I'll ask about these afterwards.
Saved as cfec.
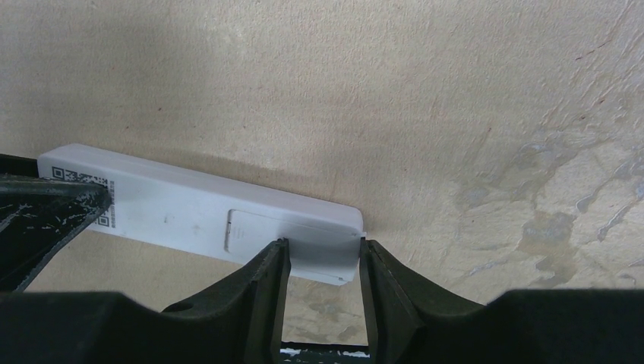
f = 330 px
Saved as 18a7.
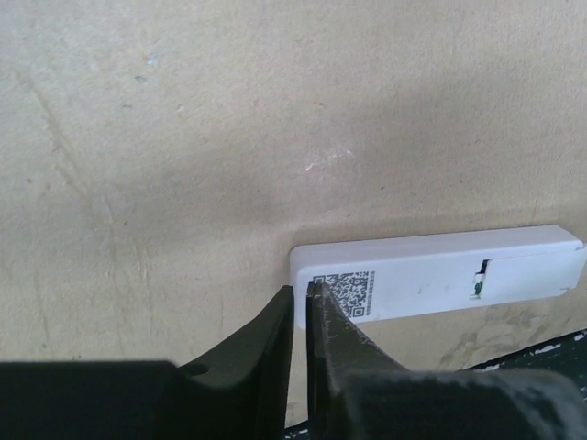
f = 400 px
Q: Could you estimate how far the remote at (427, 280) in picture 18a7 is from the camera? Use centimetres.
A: 18.0 cm.
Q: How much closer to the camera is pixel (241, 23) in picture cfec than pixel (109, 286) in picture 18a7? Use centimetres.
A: 4.3 cm.
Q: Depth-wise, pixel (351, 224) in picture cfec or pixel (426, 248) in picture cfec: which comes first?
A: Pixel (351, 224) in picture cfec.
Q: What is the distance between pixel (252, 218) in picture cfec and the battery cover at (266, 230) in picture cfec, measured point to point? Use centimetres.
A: 0.9 cm.
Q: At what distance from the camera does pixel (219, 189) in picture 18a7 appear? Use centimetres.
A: 16.8 cm.
